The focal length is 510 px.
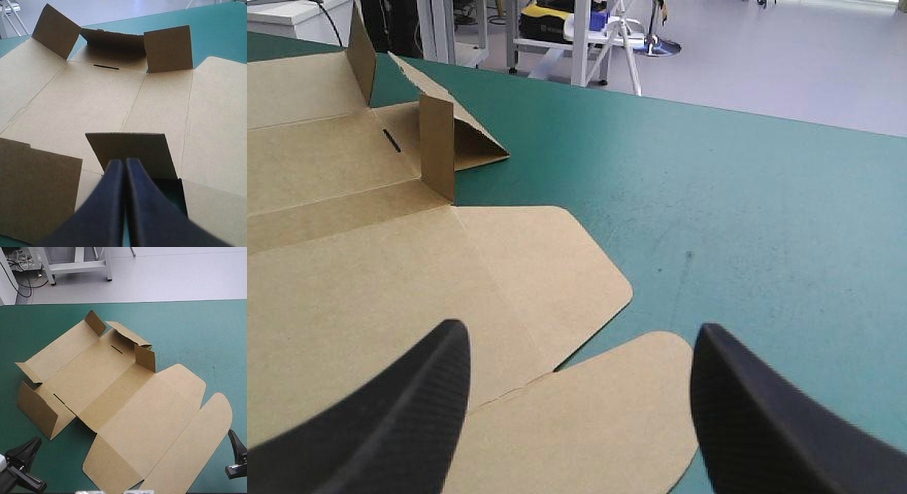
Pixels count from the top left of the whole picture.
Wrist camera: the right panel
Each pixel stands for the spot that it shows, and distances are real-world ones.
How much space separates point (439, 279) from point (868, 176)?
0.495 metres

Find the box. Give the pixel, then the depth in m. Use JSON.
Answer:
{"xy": [402, 278], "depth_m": 0.398}

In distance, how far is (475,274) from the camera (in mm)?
409

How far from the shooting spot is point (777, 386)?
3.57 inches

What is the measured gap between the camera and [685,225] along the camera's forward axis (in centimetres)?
48.9

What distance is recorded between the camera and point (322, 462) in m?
0.064

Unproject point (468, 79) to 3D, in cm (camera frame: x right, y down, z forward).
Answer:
(-16.0, -21.5, 76.0)

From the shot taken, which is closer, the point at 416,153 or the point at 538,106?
the point at 416,153

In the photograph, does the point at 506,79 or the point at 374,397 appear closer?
the point at 374,397

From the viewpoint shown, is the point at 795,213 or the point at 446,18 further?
the point at 446,18

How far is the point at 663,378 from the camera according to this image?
1.122ft

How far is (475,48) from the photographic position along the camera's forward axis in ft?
8.557

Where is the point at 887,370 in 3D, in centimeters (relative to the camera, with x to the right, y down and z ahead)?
(22.0, 10.5, 36.3)

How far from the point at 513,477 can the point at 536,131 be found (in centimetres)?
43.3

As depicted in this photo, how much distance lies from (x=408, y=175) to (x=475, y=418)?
0.296m

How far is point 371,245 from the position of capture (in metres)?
0.427

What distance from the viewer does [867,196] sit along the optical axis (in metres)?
0.557

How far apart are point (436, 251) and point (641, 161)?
0.878 feet
